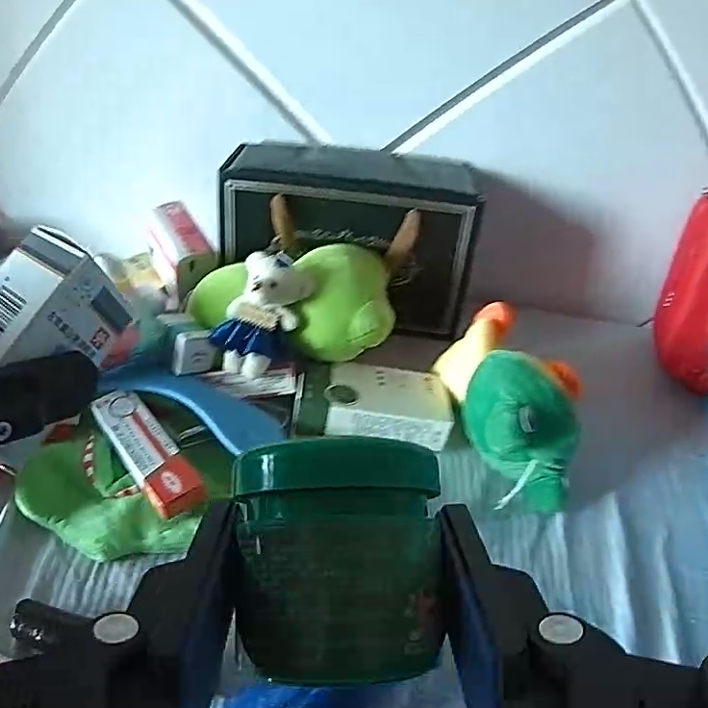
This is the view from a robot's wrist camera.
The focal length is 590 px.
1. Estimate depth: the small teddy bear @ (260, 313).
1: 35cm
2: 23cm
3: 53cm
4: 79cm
3: 53cm
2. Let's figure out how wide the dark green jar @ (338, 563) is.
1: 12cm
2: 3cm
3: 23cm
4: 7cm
2: 3cm
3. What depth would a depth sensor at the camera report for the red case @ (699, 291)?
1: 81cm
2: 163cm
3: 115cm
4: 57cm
4: 57cm
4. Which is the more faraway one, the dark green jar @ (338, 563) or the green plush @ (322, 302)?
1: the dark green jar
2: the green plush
2: the green plush
